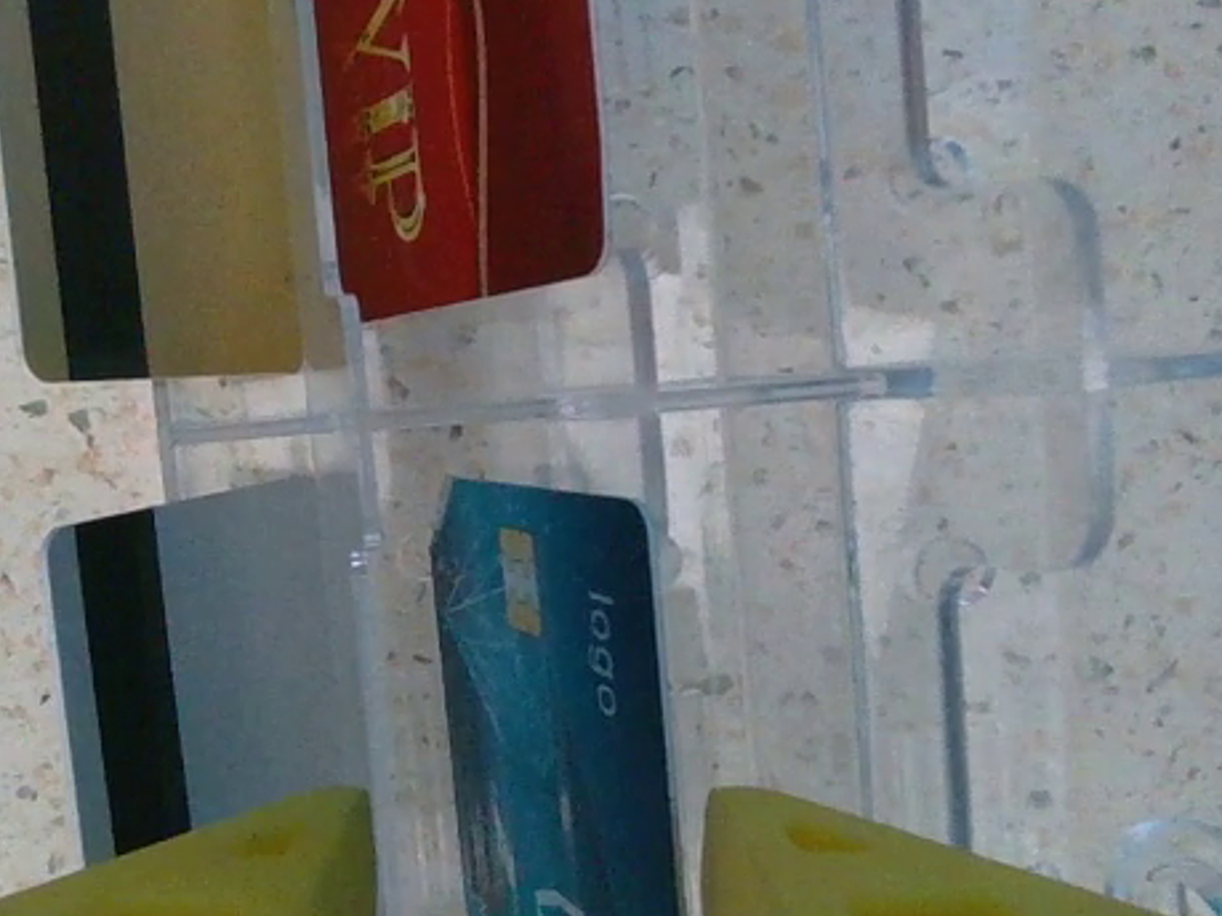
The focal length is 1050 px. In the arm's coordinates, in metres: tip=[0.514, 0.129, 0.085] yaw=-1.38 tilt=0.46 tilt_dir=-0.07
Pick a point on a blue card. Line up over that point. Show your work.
Blue card: pixel (560, 760)
Going straight down, the gripper lands at: (519, 781)
Gap right in the picture ≈ 0.004 m
Gap up in the picture ≈ 0.002 m
Picture right, in the arm's axes = (cos(yaw), sin(yaw)) = (cos(-1.38), sin(-1.38)) = (0.190, -0.982)
Picture up, in the arm's axes = (-sin(yaw), cos(yaw)) = (0.982, 0.190)
Move = gap right × picture right + gap up × picture up = 0.004 × (0.190, -0.982) + 0.002 × (0.982, 0.190) = (0.003, -0.004) m
New position = tip + move = (0.514, 0.129) + (0.003, -0.004) = (0.517, 0.125) m
Length of the move = √(0.003² + (-0.004)²) = 0.005 m
Lined up before moving (within 0.02 m)? 0.005 < 0.02, so yes
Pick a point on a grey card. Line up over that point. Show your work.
Grey card: pixel (201, 680)
Going straight down, the gripper lands at: (519, 781)
Gap right in the picture ≈ -0.036 m
Gap up in the picture ≈ 0.007 m
Picture right, in the arm's axes = (cos(yaw), sin(yaw)) = (cos(-1.38), sin(-1.38)) = (0.190, -0.982)
Picture up, in the arm's axes = (-sin(yaw), cos(yaw)) = (0.982, 0.190)
Move = gap right × picture right + gap up × picture up = -0.036 × (0.190, -0.982) + 0.007 × (0.982, 0.190) = (0.000, 0.037) m
New position = tip + move = (0.514, 0.129) + (0.000, 0.037) = (0.514, 0.166) m
Length of the move = √(0.000² + 0.037²) = 0.037 m
Lined up before moving (within 0.02 m)? 0.037 ≥ 0.02, so no
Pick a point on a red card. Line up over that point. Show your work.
Red card: pixel (467, 54)
Going straight down, the gripper lands at: (519, 781)
Gap right in the picture ≈ -0.005 m
Gap up in the picture ≈ 0.071 m
Picture right, in the arm's axes = (cos(yaw), sin(yaw)) = (cos(-1.38), sin(-1.38)) = (0.190, -0.982)
Picture up, in the arm's axes = (-sin(yaw), cos(yaw)) = (0.982, 0.190)
Move = gap right × picture right + gap up × picture up = -0.005 × (0.190, -0.982) + 0.071 × (0.982, 0.190) = (0.069, 0.018) m
New position = tip + move = (0.514, 0.129) + (0.069, 0.018) = (0.583, 0.147) m
Length of the move = √(0.069² + 0.018²) = 0.071 m
Lined up before moving (within 0.02 m)? 0.071 ≥ 0.02, so no
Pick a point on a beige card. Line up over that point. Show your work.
Beige card: pixel (147, 94)
Going straight down, the gripper lands at: (519, 781)
Gap right in the picture ≈ -0.040 m
Gap up in the picture ≈ 0.076 m
Picture right, in the arm's axes = (cos(yaw), sin(yaw)) = (cos(-1.38), sin(-1.38)) = (0.190, -0.982)
Picture up, in the arm's axes = (-sin(yaw), cos(yaw)) = (0.982, 0.190)
Move = gap right × picture right + gap up × picture up = -0.040 × (0.190, -0.982) + 0.076 × (0.982, 0.190) = (0.067, 0.054) m
New position = tip + move = (0.514, 0.129) + (0.067, 0.054) = (0.581, 0.183) m
Length of the move = √(0.067² + 0.054²) = 0.086 m
Lined up before moving (within 0.02 m)? 0.086 ≥ 0.02, so no
